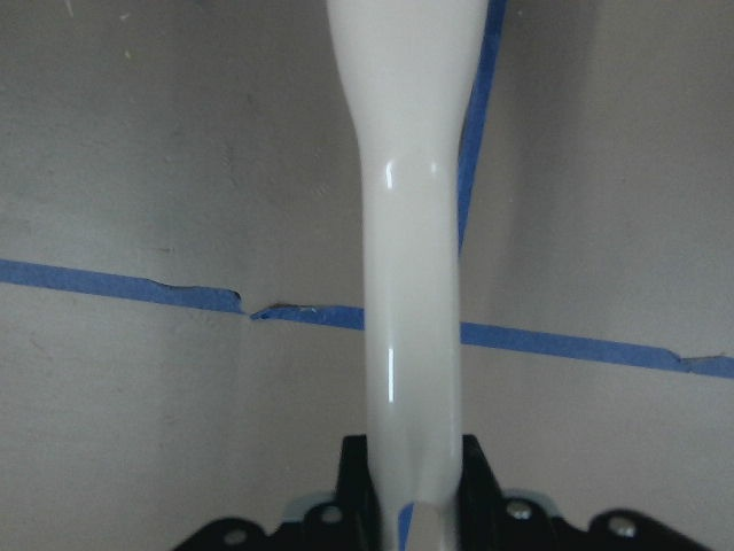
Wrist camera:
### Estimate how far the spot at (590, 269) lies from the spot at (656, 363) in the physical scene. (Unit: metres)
0.054 metres.

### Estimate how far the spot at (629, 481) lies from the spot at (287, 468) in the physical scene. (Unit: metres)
0.160 metres.

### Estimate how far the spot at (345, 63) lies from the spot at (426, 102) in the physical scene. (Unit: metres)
0.022 metres.

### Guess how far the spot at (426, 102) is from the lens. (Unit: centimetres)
12.0 centimetres.

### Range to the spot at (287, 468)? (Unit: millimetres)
246 millimetres.

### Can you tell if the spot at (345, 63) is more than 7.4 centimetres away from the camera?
Yes.

